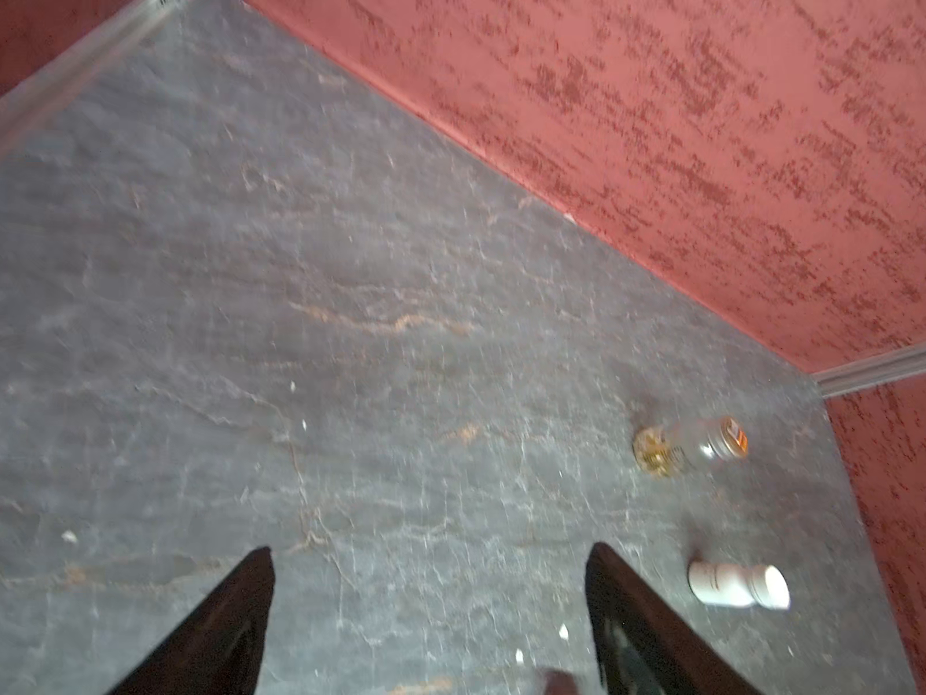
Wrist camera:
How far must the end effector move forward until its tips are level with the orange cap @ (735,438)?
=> Looks like 23.1 cm.
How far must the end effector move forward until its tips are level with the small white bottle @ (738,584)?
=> Looks like 17.1 cm.
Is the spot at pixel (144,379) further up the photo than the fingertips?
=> Yes.
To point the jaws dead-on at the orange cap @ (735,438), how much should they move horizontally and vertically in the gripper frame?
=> Go 29.6 cm right and 15.4 cm down.
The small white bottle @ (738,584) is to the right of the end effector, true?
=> Yes
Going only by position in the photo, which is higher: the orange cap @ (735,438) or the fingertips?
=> In the photo, the orange cap @ (735,438) appears higher than the fingertips.
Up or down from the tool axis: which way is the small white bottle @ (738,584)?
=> You'd move down.
